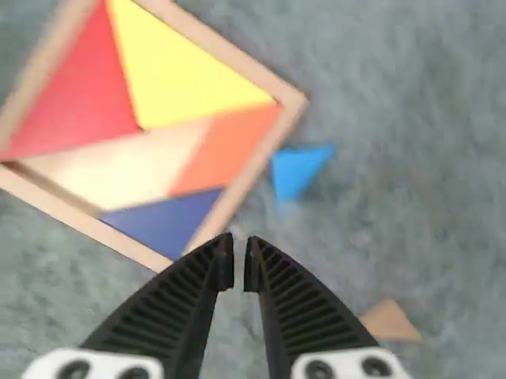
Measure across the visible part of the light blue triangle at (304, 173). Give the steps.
Physical span: about 2.2 cm
Edge pixels: (301, 148), (307, 188)
Apparent span = sqrt((307 - 301)^2 + (188 - 148)^2) = 40 px
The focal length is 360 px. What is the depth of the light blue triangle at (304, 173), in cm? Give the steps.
Depth = focal length * physical span / apparent span = 360 * 2.2 / 40 = 19.8 cm
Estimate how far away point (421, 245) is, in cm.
21.5
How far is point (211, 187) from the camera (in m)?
0.192
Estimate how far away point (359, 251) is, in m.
0.212
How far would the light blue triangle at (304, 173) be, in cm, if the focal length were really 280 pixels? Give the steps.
Depth = focal length * physical span / apparent span = 280 * 2.2 / 40 = 15.4 cm
